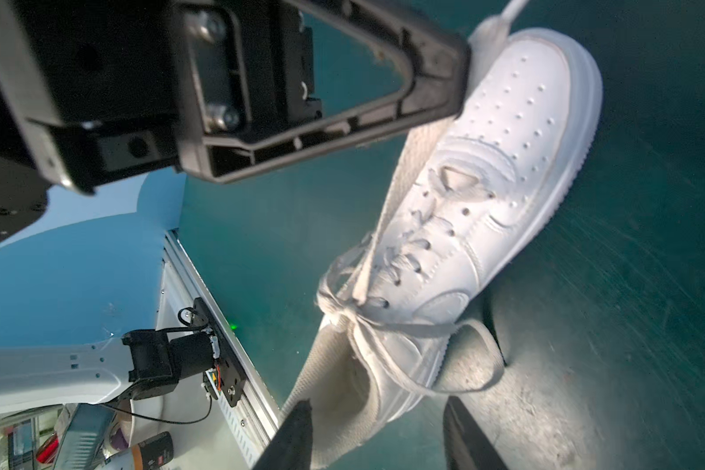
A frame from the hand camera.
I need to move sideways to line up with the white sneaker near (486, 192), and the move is 0.060 m to the right.
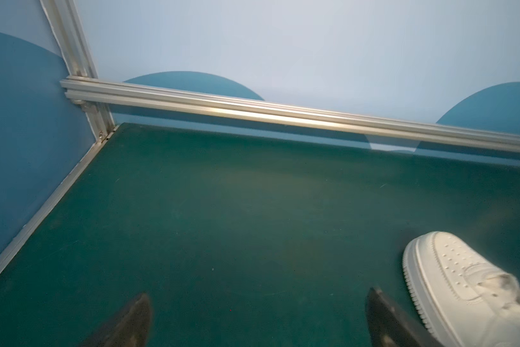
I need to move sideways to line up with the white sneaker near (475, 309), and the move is 0.237 m to the right.
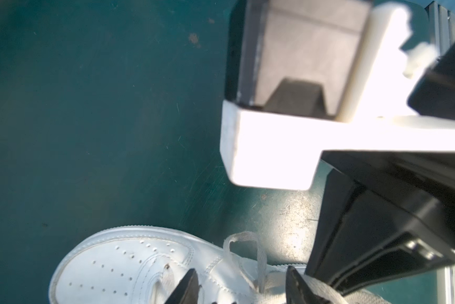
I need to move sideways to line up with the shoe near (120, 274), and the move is 0.086 m to the left.
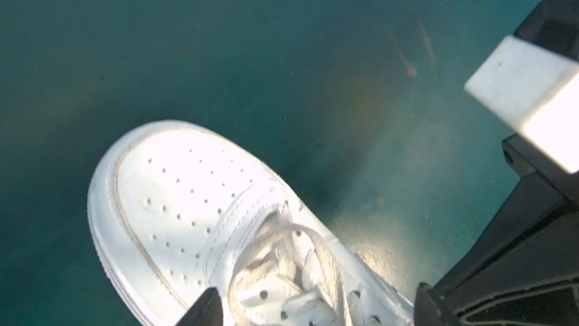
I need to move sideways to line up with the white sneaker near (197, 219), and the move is 0.055 m to the left.
